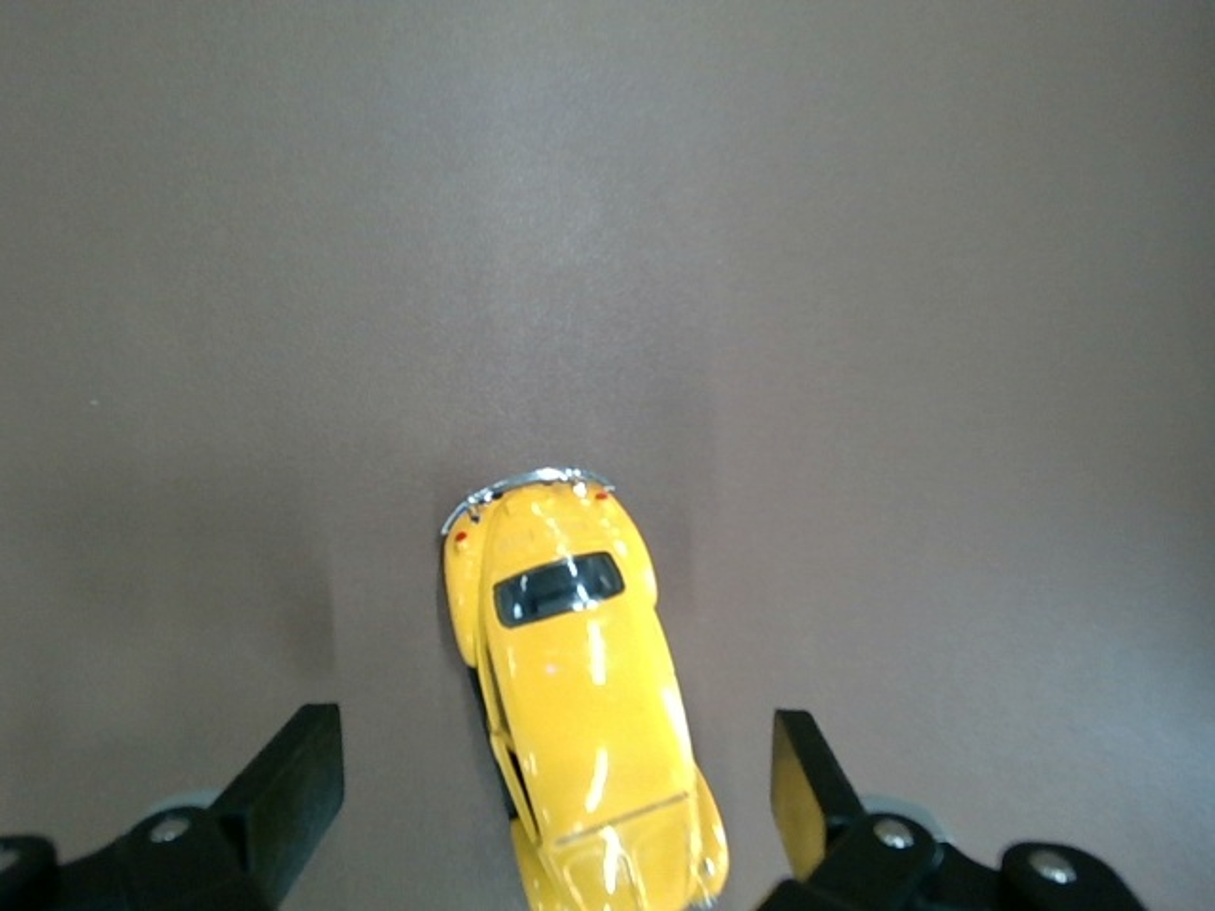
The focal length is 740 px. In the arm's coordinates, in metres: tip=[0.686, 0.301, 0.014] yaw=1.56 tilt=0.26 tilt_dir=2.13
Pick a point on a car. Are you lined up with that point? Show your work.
Car: pixel (570, 667)
Spot straight below the gripper: (563, 725)
Gap right in the picture ≈ 0.000 m
Gap up in the picture ≈ 0.016 m
Picture right, in the arm's axes = (cos(yaw), sin(yaw)) = (cos(1.56), sin(1.56)) = (0.011, 1.000)
Picture up, in the arm's axes = (-sin(yaw), cos(yaw)) = (-1.000, 0.011)
Move = gap right * picture right + gap up * picture up = 0.000 * (0.011, 1.000) + 0.016 * (-1.000, 0.011) = (-0.016, 0.000) m
Goal = tip + move = (0.686, 0.301) + (-0.016, 0.000) = (0.670, 0.301) m
Length of the move = sqrt((-0.016)^2 + 0.000^2) = 0.016 m
Lined up (within 0.02 m)? 0.016 < 0.02, so yes
